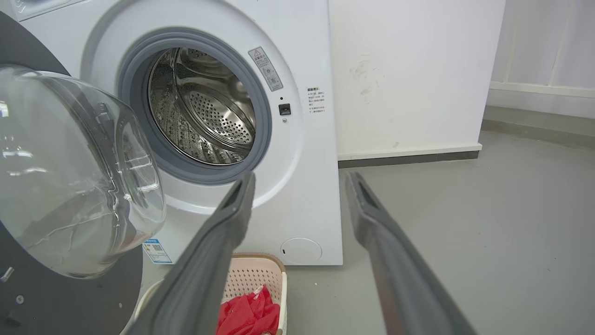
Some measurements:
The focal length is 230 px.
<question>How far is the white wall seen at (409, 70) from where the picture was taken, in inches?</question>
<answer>That's 36.7 inches.</answer>
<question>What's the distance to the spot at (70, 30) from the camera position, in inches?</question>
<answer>The spot at (70, 30) sits about 16.6 inches away.</answer>
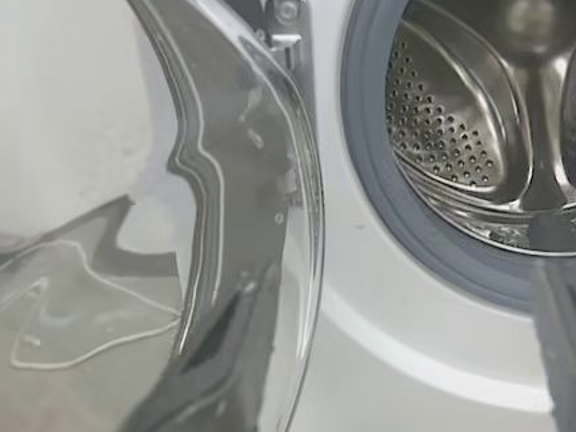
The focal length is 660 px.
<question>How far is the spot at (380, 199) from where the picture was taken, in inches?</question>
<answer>That's 19.1 inches.</answer>
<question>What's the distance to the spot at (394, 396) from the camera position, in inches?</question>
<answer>The spot at (394, 396) sits about 21.0 inches away.</answer>
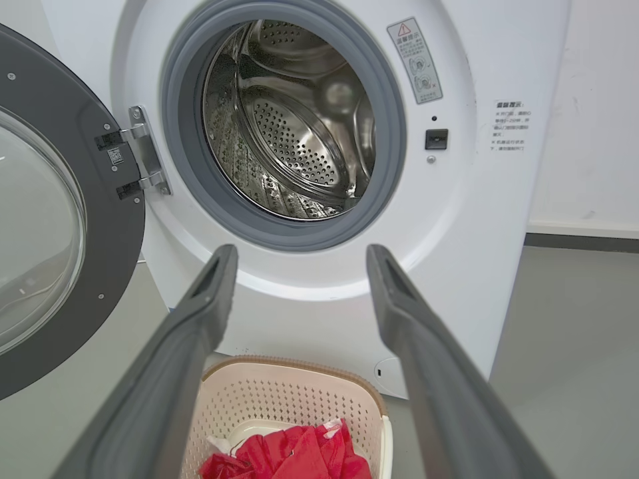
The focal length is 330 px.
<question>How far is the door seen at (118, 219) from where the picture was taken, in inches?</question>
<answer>That's 18.3 inches.</answer>
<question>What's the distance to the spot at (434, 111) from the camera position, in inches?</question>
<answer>The spot at (434, 111) sits about 14.0 inches away.</answer>
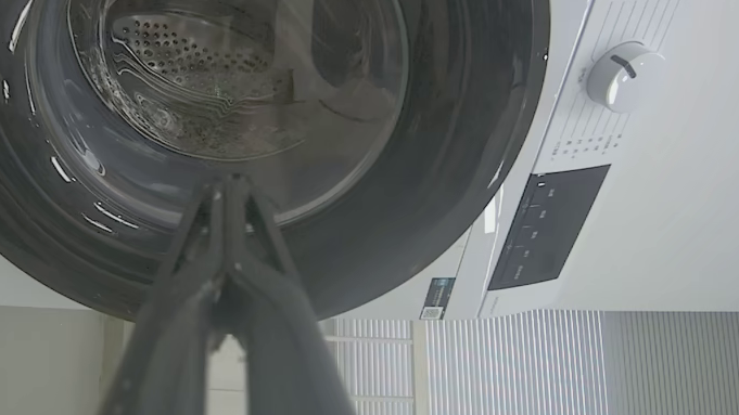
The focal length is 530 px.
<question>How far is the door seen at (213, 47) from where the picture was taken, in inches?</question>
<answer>That's 18.3 inches.</answer>
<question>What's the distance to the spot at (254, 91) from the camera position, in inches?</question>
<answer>The spot at (254, 91) sits about 19.4 inches away.</answer>
